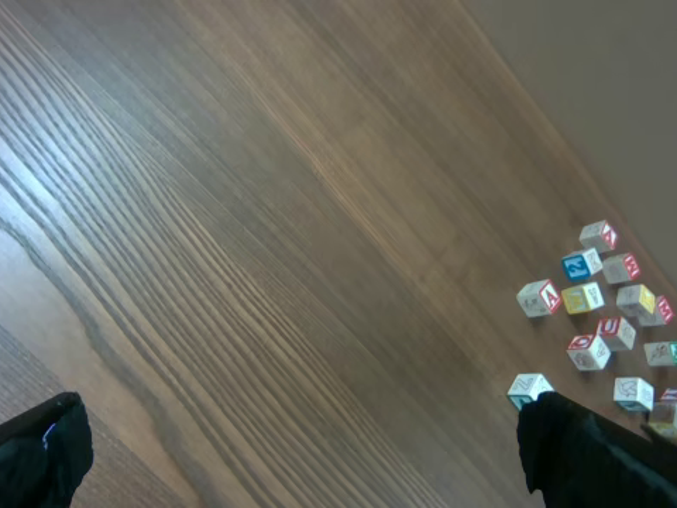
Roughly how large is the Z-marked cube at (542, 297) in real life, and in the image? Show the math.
Real size ≈ 4.0 cm
Endpoints: (521, 305), (557, 293)
Size in the image = sqrt((557 - 521)^2 + (305 - 293)^2) = 38 px
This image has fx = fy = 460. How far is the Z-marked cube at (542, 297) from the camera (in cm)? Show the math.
Depth = focal length * real size / size in the image = 460 * 4.0 / 38 = 48.4 cm
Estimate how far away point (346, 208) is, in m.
0.442
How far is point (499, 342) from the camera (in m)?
0.489
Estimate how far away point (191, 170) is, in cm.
37.9
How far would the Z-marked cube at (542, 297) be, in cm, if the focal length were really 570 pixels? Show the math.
Depth = focal length * real size / size in the image = 570 * 4.0 / 38 = 60.0 cm
